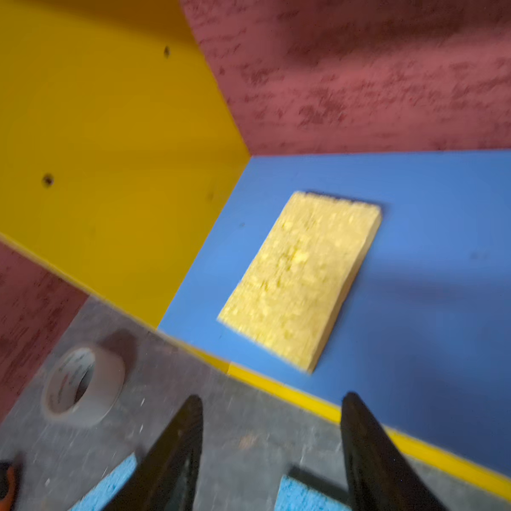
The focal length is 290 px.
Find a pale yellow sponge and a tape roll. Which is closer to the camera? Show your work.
Pale yellow sponge: at (282, 307), depth ≈ 19.5 cm
Tape roll: at (83, 366), depth ≈ 42.7 cm
Compare the depths: 19.5 < 42.7
Closer to the camera: pale yellow sponge
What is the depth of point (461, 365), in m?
0.150
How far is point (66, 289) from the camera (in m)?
0.561
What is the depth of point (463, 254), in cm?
18.0
